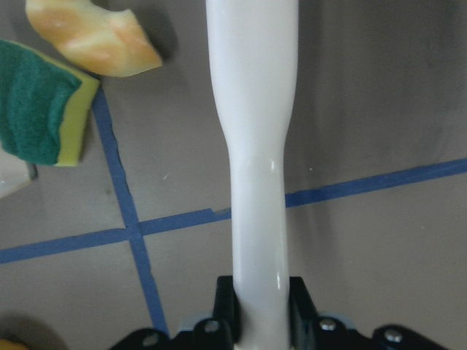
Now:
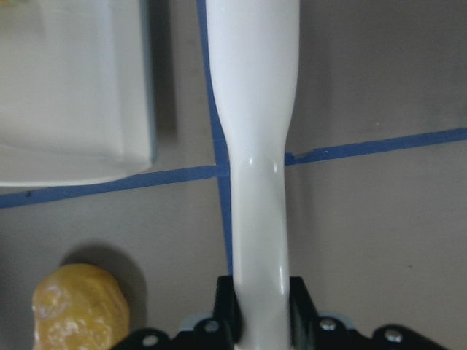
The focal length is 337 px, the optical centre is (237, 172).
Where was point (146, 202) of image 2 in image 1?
[55, 270]
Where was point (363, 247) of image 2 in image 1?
hidden
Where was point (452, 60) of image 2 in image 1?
[401, 85]
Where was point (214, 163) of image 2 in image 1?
[123, 226]
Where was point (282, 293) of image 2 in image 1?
moved
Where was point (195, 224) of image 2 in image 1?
[111, 291]
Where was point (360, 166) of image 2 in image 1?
[295, 218]
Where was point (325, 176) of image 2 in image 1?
hidden
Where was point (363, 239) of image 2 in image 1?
hidden
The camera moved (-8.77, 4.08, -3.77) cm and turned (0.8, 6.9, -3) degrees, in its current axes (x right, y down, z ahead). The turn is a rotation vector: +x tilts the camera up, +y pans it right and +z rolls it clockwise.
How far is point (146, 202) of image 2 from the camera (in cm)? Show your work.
Same point in image 1: (55, 270)
Lens distortion: small
Corrected for the turn = (55, 270) rotated by (-0.8, -6.9, 3) degrees = (-8, 271)
Parallax in x = -8 − 146 = -154 px
Pixels from centre = -8 − 237 = -245 px
Depth = (focal length × move right − pixels from centre × move ahead) / parallax = (337 × (-8.77) − (-245) × (-3.77)) / (-154) = (-2955.49 − 923.65) / (-154) = -3879.14 / (-154) = 25.2 cm
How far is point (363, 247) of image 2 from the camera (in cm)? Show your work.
Same point in image 1: hidden, so can't triangulate
Estimated depth ≈ 28.4 cm
